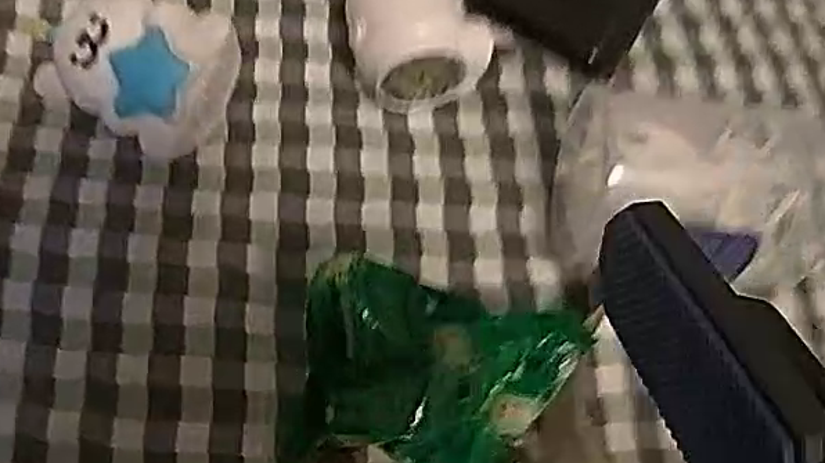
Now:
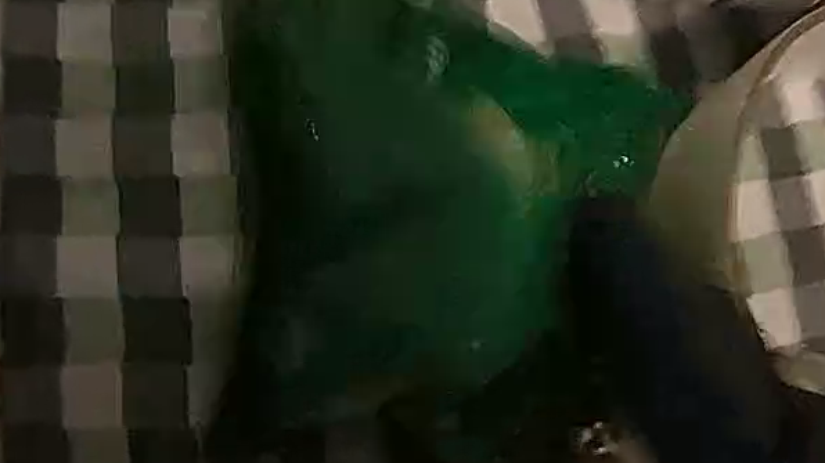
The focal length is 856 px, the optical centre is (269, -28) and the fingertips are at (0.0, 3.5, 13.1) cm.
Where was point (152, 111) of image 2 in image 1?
[295, 305]
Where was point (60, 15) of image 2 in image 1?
[248, 250]
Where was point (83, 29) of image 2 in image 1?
[260, 259]
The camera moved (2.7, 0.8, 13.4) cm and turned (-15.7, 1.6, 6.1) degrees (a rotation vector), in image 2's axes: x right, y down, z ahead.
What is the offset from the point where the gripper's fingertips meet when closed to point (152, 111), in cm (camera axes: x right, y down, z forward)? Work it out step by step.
In image 1: (295, 305)
Lens distortion: noticeable, but triangulation still works here
Without the rotation = (295, 305) rotated by (15.7, -1.6, -6.1) degrees = (291, 52)
Parallax in x = 291 - 152 = 139 px
Pixels from centre = 291 - 269 = 22 px
Depth = (focal length × move right - pixels from centre × move ahead) / parallax = (856 × 2.7 - 22 × 13.4) / 139 = (2311.2 - 294.8) / 139 = 2016.4 / 139 = 14.5 cm
Right of the camera = (x - centre x) × depth / focal length = (152 - 269) × 14.5 / 856 = -2.0 cm
Down from the camera = (y - centre y) × depth / focal length = (111 - (-28)) × 14.5 / 856 = 2.4 cm
From the fingertips = (right, down, depth) - fingertips = (-2.0, 2.4, 14.5) - (0.0, 3.5, 13.1) = (-2.0, -1.1, 1.4) cm
Is that point where the fingertips would close? no
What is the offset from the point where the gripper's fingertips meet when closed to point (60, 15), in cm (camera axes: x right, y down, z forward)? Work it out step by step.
In image 1: (248, 250)
Lens distortion: small
Without the rotation = (248, 250) rotated by (15.7, -1.6, -6.1) degrees = (242, 9)
Parallax in x = 242 - 60 = 182 px
Pixels from centre = 242 - 269 = -27 px
Depth = (focal length × move right - pixels from centre × move ahead) / parallax = (856 × 2.7 - (-27) × 13.4) / 182 = (2311.2 - (-361.8)) / 182 = 2673 / 182 = 14.7 cm
Right of the camera = (x - centre x) × depth / focal length = (60 - 269) × 14.7 / 856 = -3.6 cm
Down from the camera = (y - centre y) × depth / focal length = (15 - (-28)) × 14.7 / 856 = 0.7 cm
From the fingertips = (right, down, depth) - fingertips = (-3.6, 0.7, 14.7) - (0.0, 3.5, 13.1) = (-3.6, -2.8, 1.6) cm
Is that point where the fingertips would close? no
